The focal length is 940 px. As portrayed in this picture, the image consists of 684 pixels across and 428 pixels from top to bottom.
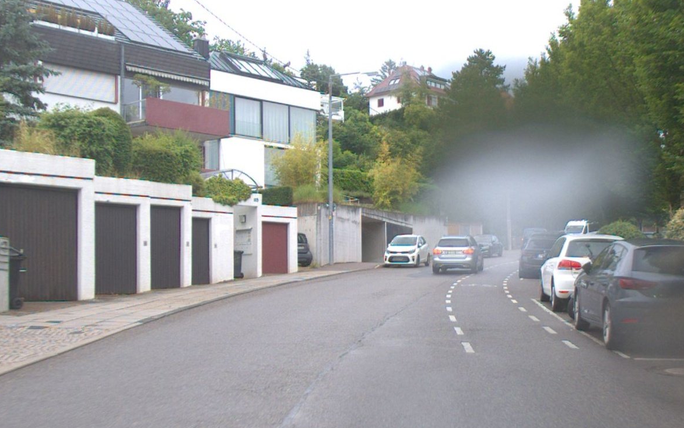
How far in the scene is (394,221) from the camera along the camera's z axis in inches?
2226

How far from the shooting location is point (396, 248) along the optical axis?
44.3 m

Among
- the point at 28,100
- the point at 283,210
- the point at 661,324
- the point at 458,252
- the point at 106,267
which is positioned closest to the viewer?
the point at 661,324

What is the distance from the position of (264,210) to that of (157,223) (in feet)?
39.1

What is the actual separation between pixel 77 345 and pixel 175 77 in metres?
32.4

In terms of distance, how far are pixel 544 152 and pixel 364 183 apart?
107 feet

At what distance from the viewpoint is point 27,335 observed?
13830 mm

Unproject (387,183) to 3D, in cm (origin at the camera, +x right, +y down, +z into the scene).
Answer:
(308, -198, 6369)

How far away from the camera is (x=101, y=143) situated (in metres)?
24.9

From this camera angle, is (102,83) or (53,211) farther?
(102,83)

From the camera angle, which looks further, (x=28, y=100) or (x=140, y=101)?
(x=140, y=101)

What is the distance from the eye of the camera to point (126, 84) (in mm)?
42180

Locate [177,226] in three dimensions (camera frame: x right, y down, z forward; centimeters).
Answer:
(-473, 36, 2775)

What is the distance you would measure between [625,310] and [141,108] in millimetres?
34018

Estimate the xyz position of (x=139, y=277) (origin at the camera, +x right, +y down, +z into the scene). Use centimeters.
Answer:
(-504, 153, 2409)

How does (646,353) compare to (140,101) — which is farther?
(140,101)

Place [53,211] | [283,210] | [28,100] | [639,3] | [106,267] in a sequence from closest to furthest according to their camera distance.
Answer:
[639,3], [53,211], [106,267], [28,100], [283,210]

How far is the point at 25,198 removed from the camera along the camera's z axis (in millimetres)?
19694

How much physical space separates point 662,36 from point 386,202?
166ft

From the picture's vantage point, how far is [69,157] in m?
20.7

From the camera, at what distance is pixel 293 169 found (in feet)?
158

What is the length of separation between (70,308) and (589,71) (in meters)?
12.4

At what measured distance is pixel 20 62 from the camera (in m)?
34.4
